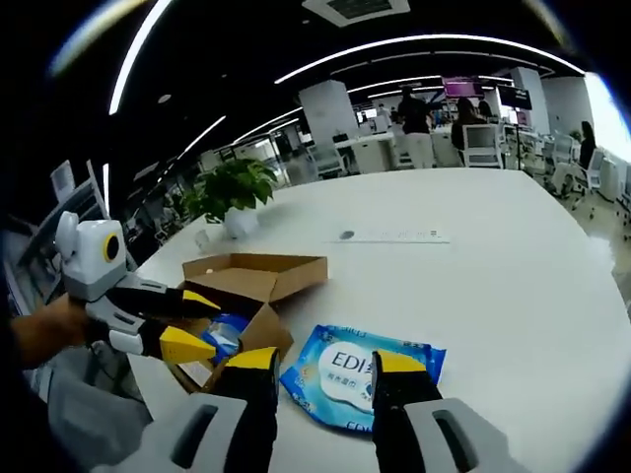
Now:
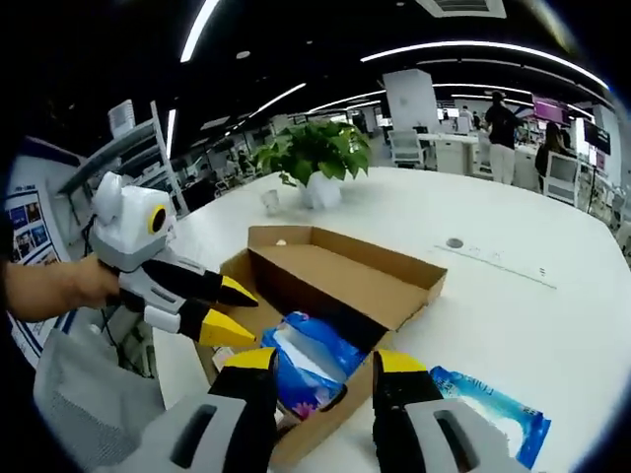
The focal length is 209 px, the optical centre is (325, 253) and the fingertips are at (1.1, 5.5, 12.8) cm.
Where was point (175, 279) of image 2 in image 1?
[136, 301]
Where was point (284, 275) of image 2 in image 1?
[215, 292]
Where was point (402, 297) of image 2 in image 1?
[286, 283]
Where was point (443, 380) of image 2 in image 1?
[322, 333]
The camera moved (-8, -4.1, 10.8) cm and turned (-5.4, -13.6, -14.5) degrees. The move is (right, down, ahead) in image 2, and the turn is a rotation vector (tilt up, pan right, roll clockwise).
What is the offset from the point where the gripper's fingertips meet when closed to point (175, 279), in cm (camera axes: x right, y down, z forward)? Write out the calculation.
Same point in image 1: (136, 301)
Lens distortion: too large to triangulate
Depth by eye ≈ 16.9 cm
Right of the camera ≈ -15.0 cm
Down from the camera ≈ 2.6 cm
Offset = (right, down, depth) - fingertips = (-15.0, 2.6, 16.9) - (1.1, 5.5, 12.8) = (-16.1, -2.9, 4.1) cm
Between the fingers? no
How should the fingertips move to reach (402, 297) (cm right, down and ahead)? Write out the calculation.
Same point in image 1: (286, 283)
Lens distortion: too large to triangulate
Depth by eye ≈ 24.3 cm
Right of the camera ≈ 9.6 cm
Down from the camera ≈ 5.4 cm
Offset = (right, down, depth) - fingertips = (9.6, 5.4, 24.3) - (1.1, 5.5, 12.8) = (8.5, -0.1, 11.5) cm
Between the fingers? no
